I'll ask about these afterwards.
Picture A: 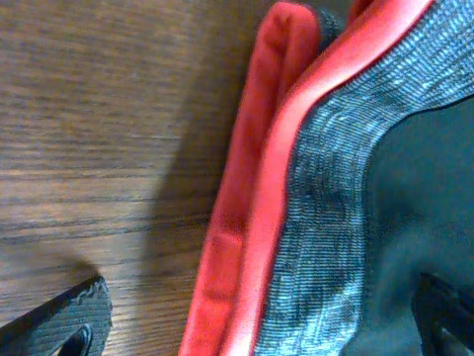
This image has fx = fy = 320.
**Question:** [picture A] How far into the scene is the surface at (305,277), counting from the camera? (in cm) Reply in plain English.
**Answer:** Somewhere near 9.4 cm.

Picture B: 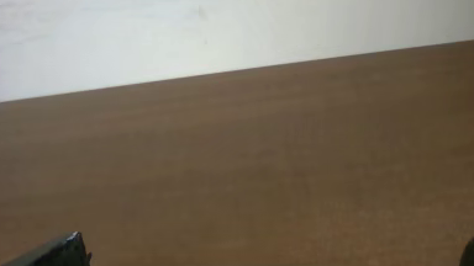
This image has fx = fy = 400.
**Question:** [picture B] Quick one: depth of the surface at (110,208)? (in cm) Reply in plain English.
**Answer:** Roughly 40.3 cm from the viewpoint.

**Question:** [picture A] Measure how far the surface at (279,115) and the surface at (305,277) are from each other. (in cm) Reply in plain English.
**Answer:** Just about 4.8 cm.

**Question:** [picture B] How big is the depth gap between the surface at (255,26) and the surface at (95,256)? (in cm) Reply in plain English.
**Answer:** The surface at (255,26) is farther by 24.8 cm.

